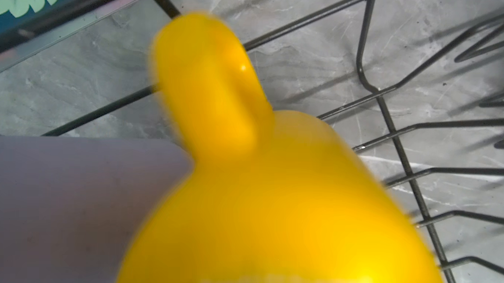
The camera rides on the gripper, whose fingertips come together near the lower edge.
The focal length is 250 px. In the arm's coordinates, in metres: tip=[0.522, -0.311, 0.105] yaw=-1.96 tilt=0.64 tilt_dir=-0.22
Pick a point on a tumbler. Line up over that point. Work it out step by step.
Tumbler: at (41, 219)
Where the gripper would land: (296, 233)
Error right in the image ≈ -0.068 m
Error up in the image ≈ 0.025 m
Image right, in the arm's axes = (cos(yaw), sin(yaw)) = (cos(-1.96), sin(-1.96)) = (-0.379, -0.925)
Image up, in the arm's axes = (-sin(yaw), cos(yaw)) = (0.925, -0.379)
Move = error right × image right + error up × image up = -0.068 × (-0.379, -0.925) + 0.025 × (0.925, -0.379) = (0.049, 0.053) m
Goal = tip + move = (0.522, -0.311) + (0.049, 0.053) = (0.571, -0.258) m
Length of the move = √(0.049² + 0.053²) = 0.072 m
Lined up already (within 0.02 m)? 0.072 ≥ 0.02, so no
